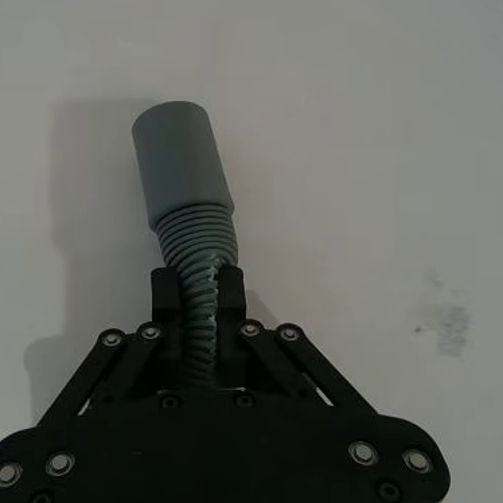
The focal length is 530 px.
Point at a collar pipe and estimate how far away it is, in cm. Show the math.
Location: (179, 168)
Edge pixels: (161, 250), (235, 234)
Span in the image = sqrt((235 - 161)^2 + (250 - 234)^2) = 76 px
Real span: about 2.5 cm
Depth = focal length * real span / span in the image = 530 * 2.5 / 76 = 17.4 cm
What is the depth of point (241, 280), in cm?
16.6
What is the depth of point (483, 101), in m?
0.216
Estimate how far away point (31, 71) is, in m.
0.228
